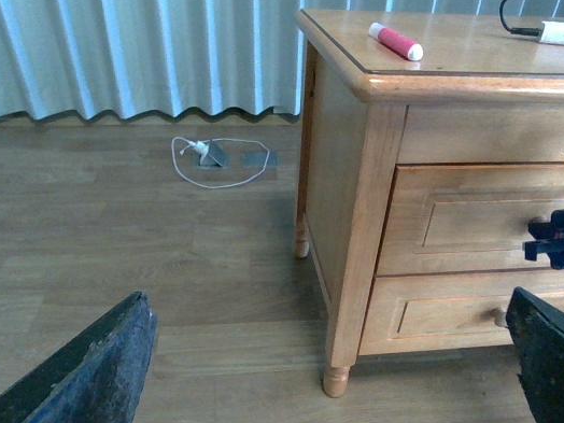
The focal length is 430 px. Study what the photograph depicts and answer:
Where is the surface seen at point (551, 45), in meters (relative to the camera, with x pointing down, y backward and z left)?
(-0.205, -0.532, -0.334)

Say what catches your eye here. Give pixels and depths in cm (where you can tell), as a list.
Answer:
- thin white cord (203,185)
- marker (396,41): 45.0 cm

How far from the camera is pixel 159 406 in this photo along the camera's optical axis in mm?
648

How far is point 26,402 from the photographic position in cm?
6.6

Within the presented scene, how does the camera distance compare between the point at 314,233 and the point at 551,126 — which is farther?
the point at 314,233

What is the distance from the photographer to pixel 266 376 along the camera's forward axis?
2.288ft

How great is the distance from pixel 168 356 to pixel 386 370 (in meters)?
0.371

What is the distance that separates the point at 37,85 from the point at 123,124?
1.000ft

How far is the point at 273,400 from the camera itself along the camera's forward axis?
0.659 meters

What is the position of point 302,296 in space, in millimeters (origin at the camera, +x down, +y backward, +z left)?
(170, -857, -42)

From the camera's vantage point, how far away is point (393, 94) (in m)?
0.381

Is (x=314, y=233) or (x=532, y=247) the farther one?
(x=314, y=233)

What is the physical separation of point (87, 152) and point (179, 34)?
0.495m

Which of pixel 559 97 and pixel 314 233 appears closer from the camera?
pixel 559 97

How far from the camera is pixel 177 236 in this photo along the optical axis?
1.025 meters

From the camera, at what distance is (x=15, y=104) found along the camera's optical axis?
1528mm

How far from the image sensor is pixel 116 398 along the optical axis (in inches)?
3.30

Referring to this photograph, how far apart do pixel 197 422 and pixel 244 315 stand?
225 millimetres
